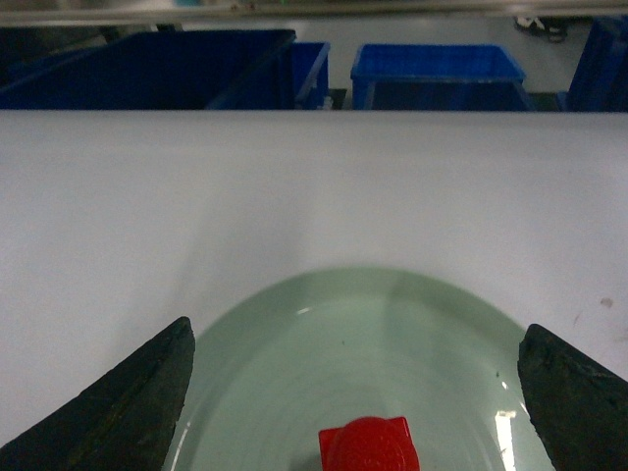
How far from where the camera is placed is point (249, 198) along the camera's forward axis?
0.929 ft

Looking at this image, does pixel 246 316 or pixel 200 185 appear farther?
pixel 200 185

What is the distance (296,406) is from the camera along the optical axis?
18.1 centimetres

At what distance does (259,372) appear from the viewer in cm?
19.3

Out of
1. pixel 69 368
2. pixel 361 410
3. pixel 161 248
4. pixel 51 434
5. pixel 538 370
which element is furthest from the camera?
pixel 161 248

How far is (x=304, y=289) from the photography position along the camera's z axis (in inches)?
8.36

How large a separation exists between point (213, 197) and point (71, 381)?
143mm

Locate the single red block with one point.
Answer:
(368, 444)

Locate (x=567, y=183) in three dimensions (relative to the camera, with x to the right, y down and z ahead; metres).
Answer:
(0.173, -0.043, 0.275)

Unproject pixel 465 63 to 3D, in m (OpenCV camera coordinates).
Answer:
(0.444, -0.558, 1.201)

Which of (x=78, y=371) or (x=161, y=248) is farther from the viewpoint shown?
(x=161, y=248)

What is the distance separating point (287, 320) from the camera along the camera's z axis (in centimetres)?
20.9

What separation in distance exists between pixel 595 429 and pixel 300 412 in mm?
128

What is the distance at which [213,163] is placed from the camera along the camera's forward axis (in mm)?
313

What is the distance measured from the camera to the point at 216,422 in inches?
7.05

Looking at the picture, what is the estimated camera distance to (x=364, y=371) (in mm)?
190

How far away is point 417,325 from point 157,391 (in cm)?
14.7

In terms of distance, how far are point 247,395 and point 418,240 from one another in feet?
0.443
